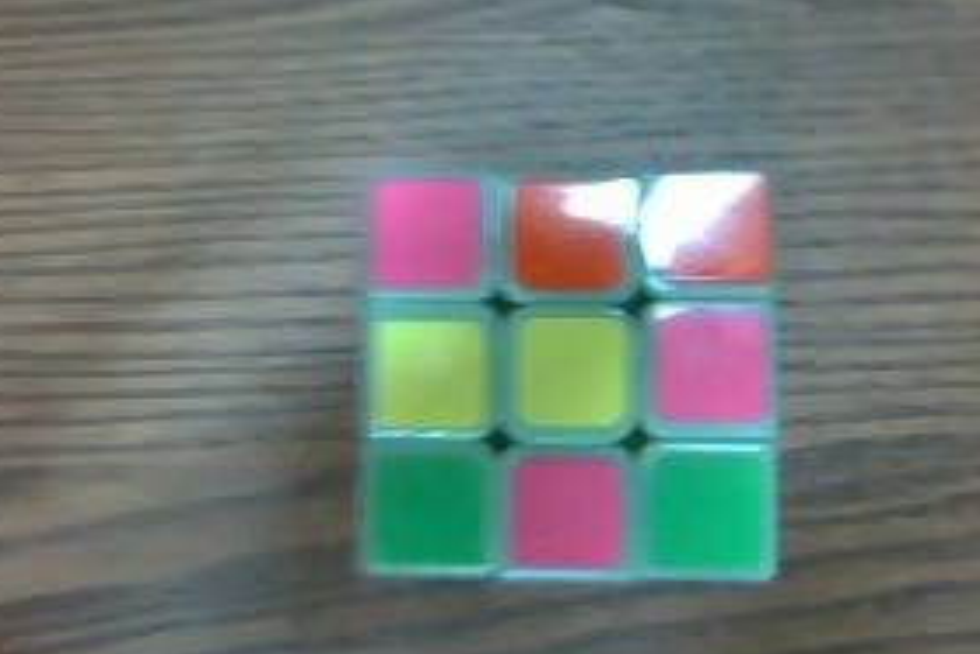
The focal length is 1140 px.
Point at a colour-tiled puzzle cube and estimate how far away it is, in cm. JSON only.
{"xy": [568, 340], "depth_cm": 15.1}
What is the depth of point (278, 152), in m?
0.21
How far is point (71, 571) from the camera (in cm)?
21.0
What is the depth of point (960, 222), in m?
0.21
